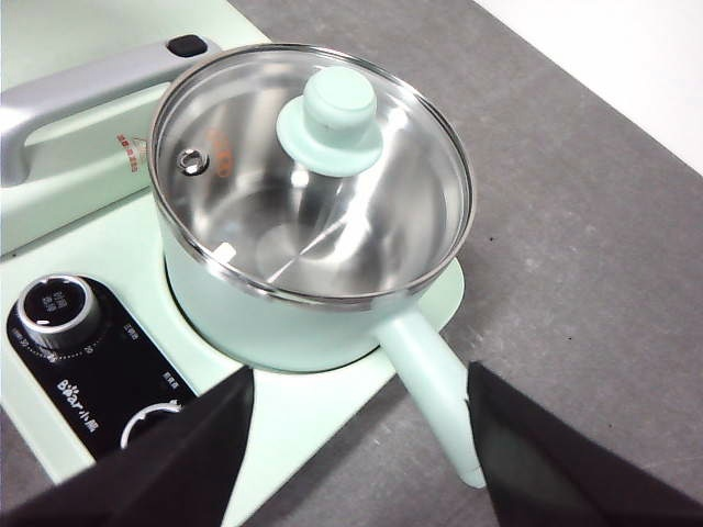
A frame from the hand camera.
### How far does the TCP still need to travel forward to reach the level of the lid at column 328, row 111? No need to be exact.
The approach-axis offset between the TCP and the lid at column 328, row 111 is 11 centimeters.

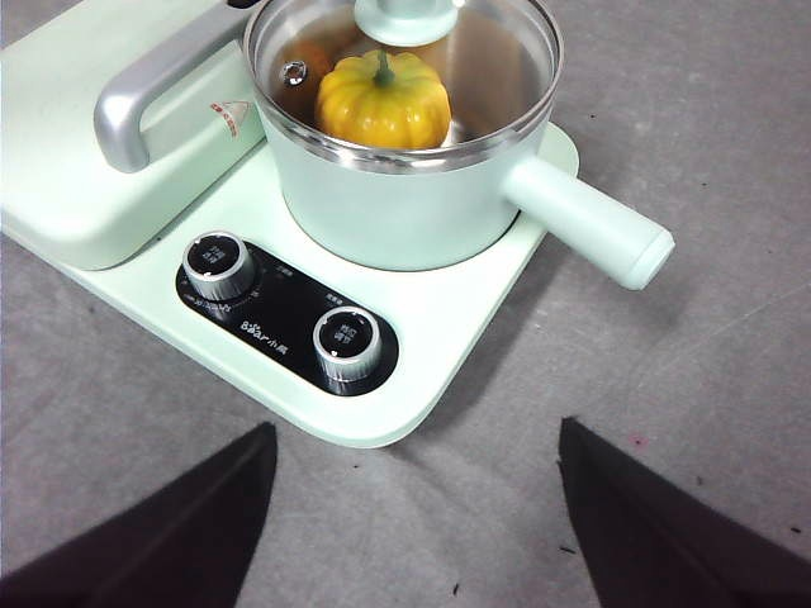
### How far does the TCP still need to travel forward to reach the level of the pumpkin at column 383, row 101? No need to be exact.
The approach-axis offset between the TCP and the pumpkin at column 383, row 101 is 24 centimeters.

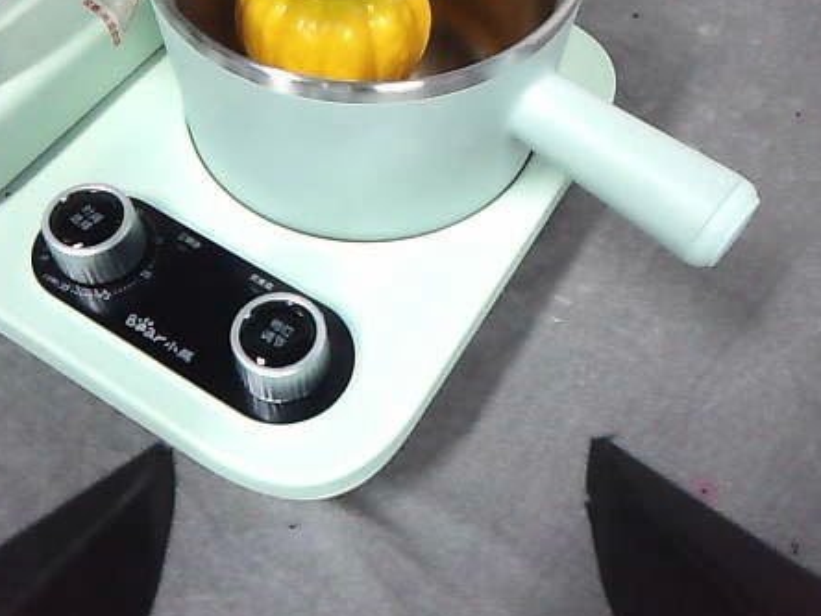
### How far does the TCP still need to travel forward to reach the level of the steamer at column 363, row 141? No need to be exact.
The approach-axis offset between the TCP and the steamer at column 363, row 141 is 17 centimeters.

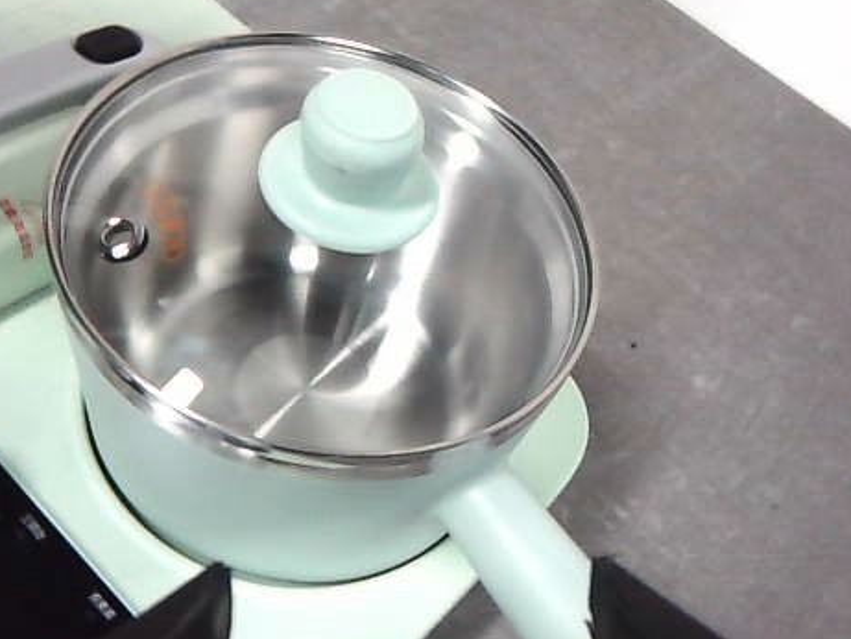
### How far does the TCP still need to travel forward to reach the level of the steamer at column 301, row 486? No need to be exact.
The approach-axis offset between the TCP and the steamer at column 301, row 486 is 8 centimeters.

